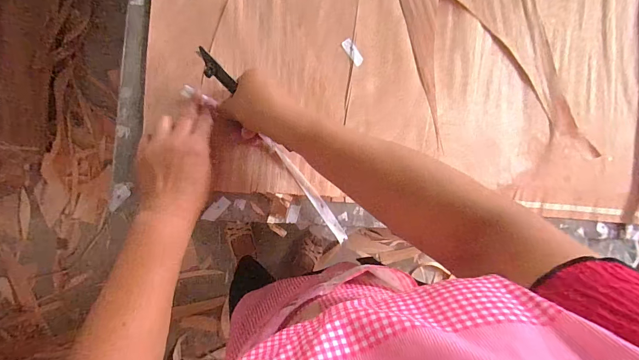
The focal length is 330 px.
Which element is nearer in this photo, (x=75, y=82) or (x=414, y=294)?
(x=414, y=294)

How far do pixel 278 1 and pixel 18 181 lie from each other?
1.072 meters

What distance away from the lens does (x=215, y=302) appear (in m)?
1.214

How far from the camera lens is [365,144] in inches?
11.43

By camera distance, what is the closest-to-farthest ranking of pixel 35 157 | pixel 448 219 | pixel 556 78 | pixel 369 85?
pixel 448 219, pixel 369 85, pixel 556 78, pixel 35 157

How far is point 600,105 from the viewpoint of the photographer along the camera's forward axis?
0.518m

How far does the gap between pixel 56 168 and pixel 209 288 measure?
653 millimetres

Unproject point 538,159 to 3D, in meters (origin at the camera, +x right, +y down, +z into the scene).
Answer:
(0.314, -0.028, 0.494)

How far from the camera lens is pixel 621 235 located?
55.8 cm

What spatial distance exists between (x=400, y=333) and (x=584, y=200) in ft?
1.611

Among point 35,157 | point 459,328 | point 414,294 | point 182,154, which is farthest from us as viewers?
point 35,157

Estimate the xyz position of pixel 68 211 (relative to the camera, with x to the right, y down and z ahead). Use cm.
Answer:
(-85.8, 10.6, 109.5)

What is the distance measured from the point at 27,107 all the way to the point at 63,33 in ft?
0.914

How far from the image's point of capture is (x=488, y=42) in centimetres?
47.4

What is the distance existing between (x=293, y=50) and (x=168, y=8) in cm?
15.8

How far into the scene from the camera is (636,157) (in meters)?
0.536

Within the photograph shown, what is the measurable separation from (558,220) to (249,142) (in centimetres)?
47.8

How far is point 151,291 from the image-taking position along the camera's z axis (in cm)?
28.8

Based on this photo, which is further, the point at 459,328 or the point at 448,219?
the point at 448,219

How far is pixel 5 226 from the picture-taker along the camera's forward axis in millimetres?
1047

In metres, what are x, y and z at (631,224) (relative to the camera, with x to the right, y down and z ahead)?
(0.494, 0.072, 0.552)

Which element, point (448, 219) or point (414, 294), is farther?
point (448, 219)

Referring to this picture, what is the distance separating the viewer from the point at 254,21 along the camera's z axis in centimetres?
40.9
